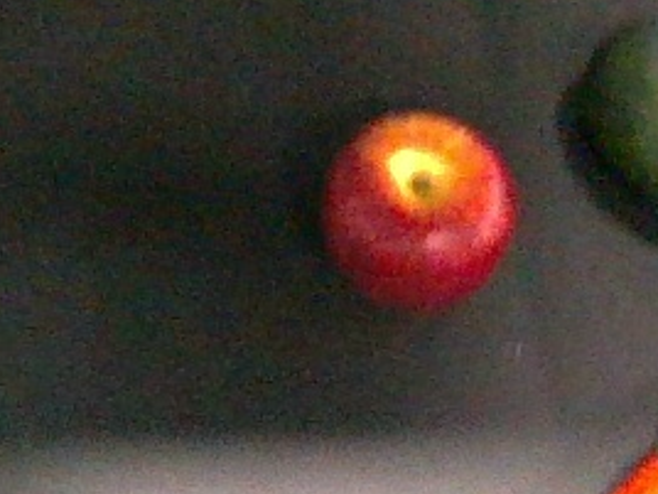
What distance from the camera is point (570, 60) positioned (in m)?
0.510

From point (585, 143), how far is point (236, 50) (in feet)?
0.577

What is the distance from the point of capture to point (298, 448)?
0.424 m

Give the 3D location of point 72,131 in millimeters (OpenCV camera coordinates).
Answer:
(-127, -57, 471)

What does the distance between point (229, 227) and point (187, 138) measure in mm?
52

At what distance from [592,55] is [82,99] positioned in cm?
25.8

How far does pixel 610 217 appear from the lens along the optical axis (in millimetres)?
476

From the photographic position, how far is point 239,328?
43.8 centimetres

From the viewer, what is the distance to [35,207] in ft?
1.488

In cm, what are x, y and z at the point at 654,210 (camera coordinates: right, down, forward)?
(14.8, -1.8, 48.0)

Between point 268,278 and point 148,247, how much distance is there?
5.8 centimetres

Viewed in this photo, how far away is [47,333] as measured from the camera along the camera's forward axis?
0.431m

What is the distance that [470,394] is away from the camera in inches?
17.30

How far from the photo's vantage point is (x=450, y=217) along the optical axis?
0.432 metres

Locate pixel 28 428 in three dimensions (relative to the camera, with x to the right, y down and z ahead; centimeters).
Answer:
(-13.0, 7.9, 41.4)

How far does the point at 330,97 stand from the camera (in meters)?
0.488

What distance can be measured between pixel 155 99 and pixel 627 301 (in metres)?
0.239
